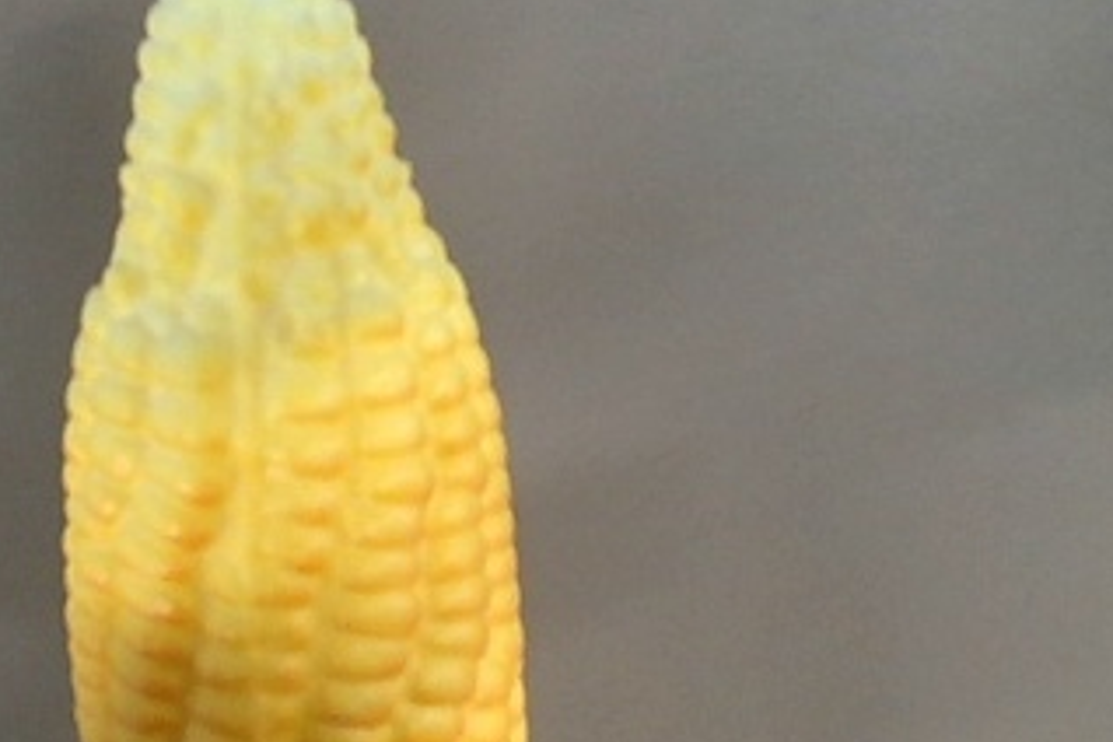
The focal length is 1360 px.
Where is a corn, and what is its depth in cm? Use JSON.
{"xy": [292, 607], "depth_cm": 11.4}
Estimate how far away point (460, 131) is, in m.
0.20
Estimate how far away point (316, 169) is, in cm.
11.6
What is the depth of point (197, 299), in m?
0.11
